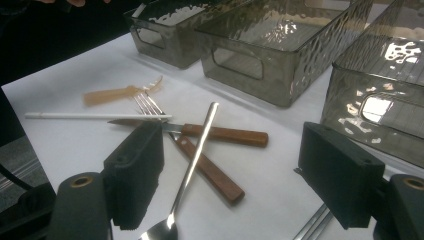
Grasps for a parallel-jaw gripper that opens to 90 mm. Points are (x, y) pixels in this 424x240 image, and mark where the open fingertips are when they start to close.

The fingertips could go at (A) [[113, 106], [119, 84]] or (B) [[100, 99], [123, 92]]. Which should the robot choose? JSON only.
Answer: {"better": "A", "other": "too_narrow"}

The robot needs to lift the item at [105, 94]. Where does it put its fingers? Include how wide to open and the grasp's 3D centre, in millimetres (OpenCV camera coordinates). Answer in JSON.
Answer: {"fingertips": [[107, 88], [108, 106]], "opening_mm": 53, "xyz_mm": [-162, -37, 340]}

